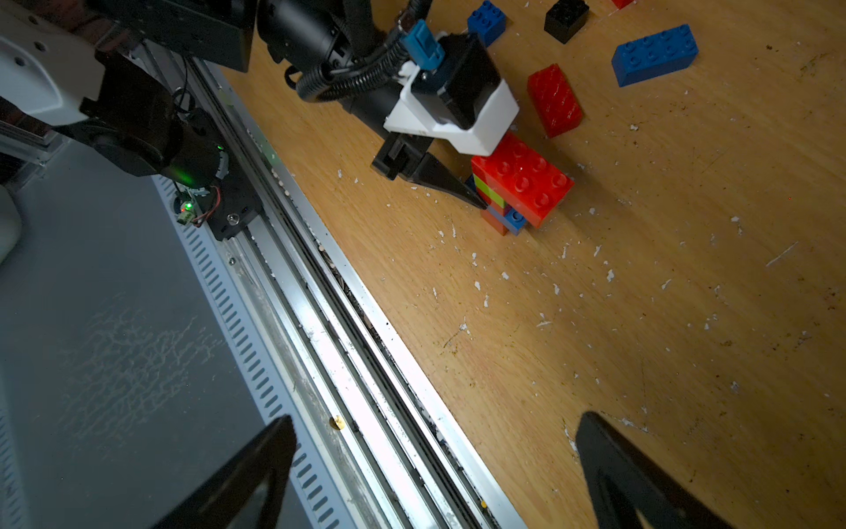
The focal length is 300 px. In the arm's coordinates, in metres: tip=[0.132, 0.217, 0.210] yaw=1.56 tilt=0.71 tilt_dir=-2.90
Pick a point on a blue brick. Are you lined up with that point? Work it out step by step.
Blue brick: at (659, 54)
Where the gripper would land if it went straight down: (475, 366)
Offset right in the picture ≈ 0.185 m
Offset up in the picture ≈ 0.275 m
Picture right, in the arm's axes = (cos(yaw), sin(yaw)) = (cos(1.56), sin(1.56)) = (0.011, 1.000)
Picture up, in the arm's axes = (-sin(yaw), cos(yaw)) = (-1.000, 0.011)
Move = offset right * picture right + offset up * picture up = 0.185 * (0.011, 1.000) + 0.275 * (-1.000, 0.011) = (-0.273, 0.188) m
New position = tip + move = (0.132, 0.217) + (-0.273, 0.188) = (-0.141, 0.405) m
Distance to move = sqrt((-0.273)^2 + 0.188^2) = 0.331 m
Lined up (within 0.02 m)? 0.331 >= 0.02, so no
